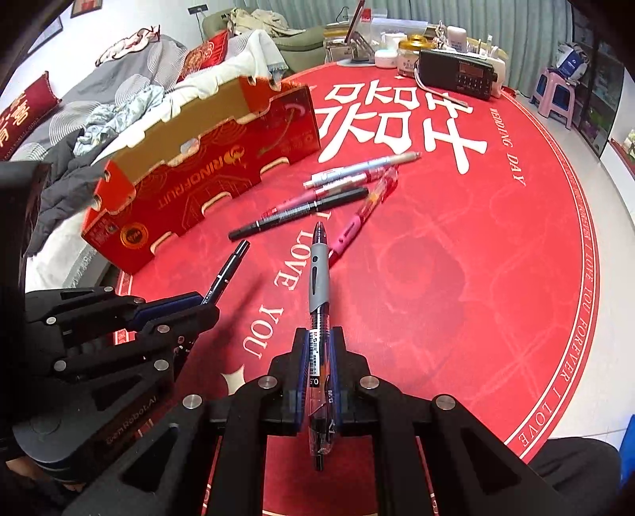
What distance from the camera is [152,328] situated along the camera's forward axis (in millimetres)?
106

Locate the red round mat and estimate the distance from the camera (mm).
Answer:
(457, 258), 179 mm

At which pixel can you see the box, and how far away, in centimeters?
[222, 167], 22.7 centimeters

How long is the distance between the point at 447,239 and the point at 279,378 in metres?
0.175

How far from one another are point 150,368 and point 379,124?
370mm

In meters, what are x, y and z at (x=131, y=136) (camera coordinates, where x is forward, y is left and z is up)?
(0.666, 0.773, 0.555)

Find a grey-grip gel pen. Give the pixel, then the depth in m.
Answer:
(320, 270), 0.134 m

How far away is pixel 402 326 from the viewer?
162 mm

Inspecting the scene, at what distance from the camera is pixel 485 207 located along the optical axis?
0.198 metres

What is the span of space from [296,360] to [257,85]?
39.0 centimetres

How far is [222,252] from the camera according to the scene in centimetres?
22.5

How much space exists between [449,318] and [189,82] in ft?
4.695

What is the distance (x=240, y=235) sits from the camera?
0.738ft

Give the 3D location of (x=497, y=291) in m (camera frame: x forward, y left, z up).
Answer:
(0.158, -0.142, -0.016)

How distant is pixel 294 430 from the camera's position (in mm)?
67

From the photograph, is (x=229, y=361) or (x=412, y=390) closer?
(x=412, y=390)

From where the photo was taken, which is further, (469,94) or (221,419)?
(469,94)

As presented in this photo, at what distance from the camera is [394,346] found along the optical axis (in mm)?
156

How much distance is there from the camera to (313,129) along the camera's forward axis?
25.3cm

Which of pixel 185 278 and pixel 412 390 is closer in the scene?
pixel 412 390
